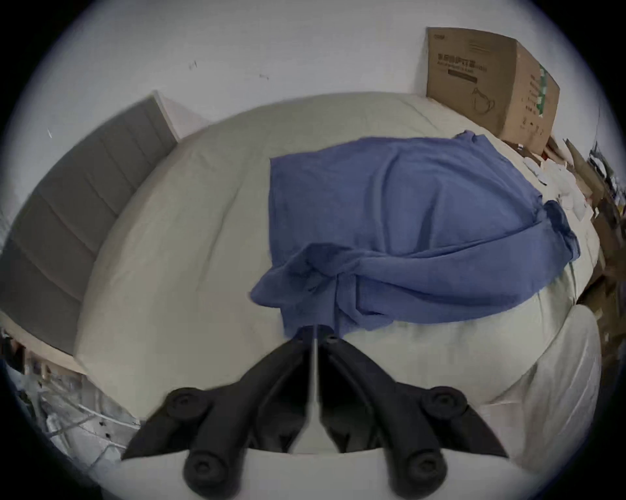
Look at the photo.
Q: depth of point 342,219
Use cm.
A: 22.4 cm
Q: Where along the depth axis is point 251,205, counting from the camera in cm?
A: 26.6 cm
Q: What's the distance from my viewpoint to point 346,271 in cm?
A: 16.8 cm
Q: Distance from camera to point 290,131: does it exceed 20 cm? Reply YES or NO.
A: YES
Q: Estimate the distance from the camera to point 162,322. Use cm.
A: 17.4 cm
Q: Distance, point 356,293 to point 346,271 in cm?
A: 2.3 cm
Q: Tell me how far into the scene point 356,293 sits, measured from the camera. Use cm.
A: 15.8 cm
